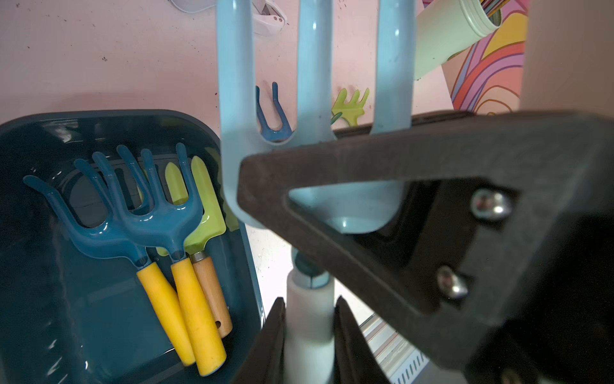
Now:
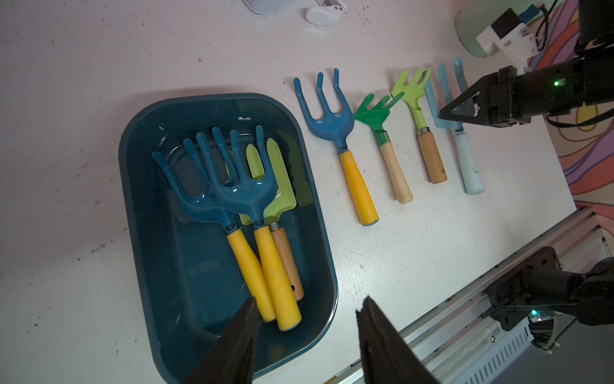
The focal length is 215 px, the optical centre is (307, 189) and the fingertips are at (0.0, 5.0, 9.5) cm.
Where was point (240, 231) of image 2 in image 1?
[154, 265]
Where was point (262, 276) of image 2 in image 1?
[180, 315]
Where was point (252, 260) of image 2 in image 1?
[168, 298]
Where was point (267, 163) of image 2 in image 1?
[192, 184]
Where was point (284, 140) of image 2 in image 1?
[212, 158]
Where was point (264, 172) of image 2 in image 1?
[188, 195]
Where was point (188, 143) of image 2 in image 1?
[82, 164]
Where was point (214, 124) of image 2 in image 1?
[123, 139]
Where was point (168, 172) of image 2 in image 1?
[52, 198]
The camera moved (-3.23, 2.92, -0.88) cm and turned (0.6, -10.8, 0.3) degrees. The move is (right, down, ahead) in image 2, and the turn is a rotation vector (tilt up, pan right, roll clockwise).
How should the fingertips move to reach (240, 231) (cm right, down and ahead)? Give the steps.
Match in image 1: (154, 265)
Lens distortion: small
Without the rotation = (154, 265) rotated by (-0.6, 10.8, -0.3) degrees = (208, 260)
Disparity in x = 208 − 240 = -32 px
Pixels from centre = 208 − 307 = -99 px
Depth = (focal length × move right − pixels from centre × move ahead) ÷ disparity = (215 × (-3.23) − (-99) × (-0.88)) ÷ (-32) = (-694.45 − 87.12) ÷ (-32) = -781.57 ÷ (-32) = 24.4 cm
Right of the camera ≈ -7.6 cm
Down from the camera ≈ 4.6 cm
From the fingertips = (right, down, depth) − fingertips = (-7.6, 4.6, 24.4) − (0.0, 5.0, 9.5) = (-7.6, -0.4, 14.9) cm
Between the fingers? no
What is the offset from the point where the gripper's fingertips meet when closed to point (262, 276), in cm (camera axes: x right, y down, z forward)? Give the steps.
Match in image 1: (180, 315)
Lens distortion: small
Without the rotation = (180, 315) rotated by (-0.6, 10.8, -0.3) degrees = (230, 308)
Disparity in x = 230 − 262 = -32 px
Pixels from centre = 230 − 307 = -77 px
Depth = (focal length × move right − pixels from centre × move ahead) ÷ disparity = (215 × (-3.23) − (-77) × (-0.88)) ÷ (-32) = (-694.45 − 67.76) ÷ (-32) = -762.21 ÷ (-32) = 23.8 cm
Right of the camera ≈ -4.9 cm
Down from the camera ≈ 9.1 cm
From the fingertips = (right, down, depth) − fingertips = (-4.9, 9.1, 23.8) − (0.0, 5.0, 9.5) = (-4.9, 4.1, 14.3) cm
Between the fingers? no
